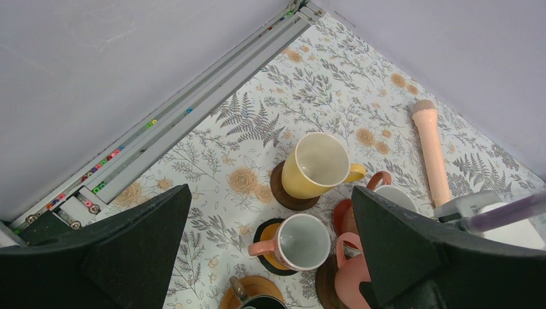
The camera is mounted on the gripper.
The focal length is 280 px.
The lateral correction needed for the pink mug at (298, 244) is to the right.
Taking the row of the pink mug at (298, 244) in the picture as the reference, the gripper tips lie above it.
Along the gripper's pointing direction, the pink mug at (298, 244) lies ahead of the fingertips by 82 mm.
